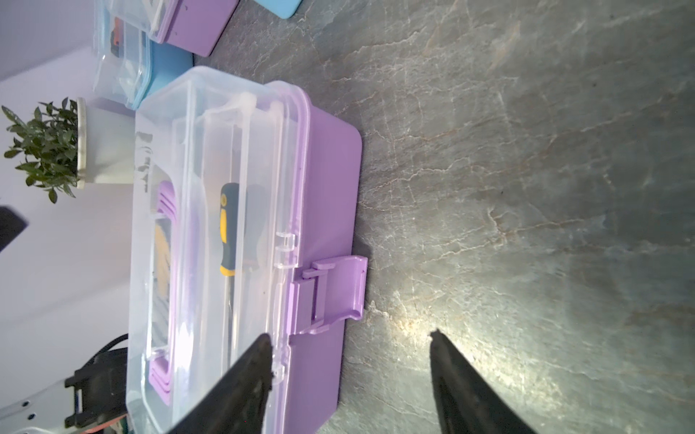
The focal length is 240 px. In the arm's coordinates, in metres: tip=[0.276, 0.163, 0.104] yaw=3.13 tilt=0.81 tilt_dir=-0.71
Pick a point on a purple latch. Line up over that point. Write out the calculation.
Purple latch: at (335, 293)
Where the gripper would land: (434, 294)
Error right in the image ≈ -0.062 m
Error up in the image ≈ -0.005 m
Image right, in the arm's axes = (cos(yaw), sin(yaw)) = (cos(3.13), sin(3.13)) = (-1.000, 0.012)
Image up, in the arm's axes = (-sin(yaw), cos(yaw)) = (-0.012, -1.000)
Move = error right * image right + error up * image up = -0.062 * (-1.000, 0.012) + (-0.005) * (-0.012, -1.000) = (0.062, 0.004) m
Goal = tip + move = (0.276, 0.163) + (0.062, 0.004) = (0.338, 0.167) m
Distance to move = sqrt(0.062^2 + 0.004^2) = 0.062 m
Lined up before the move (within 0.02 m)? 0.062 >= 0.02, so no
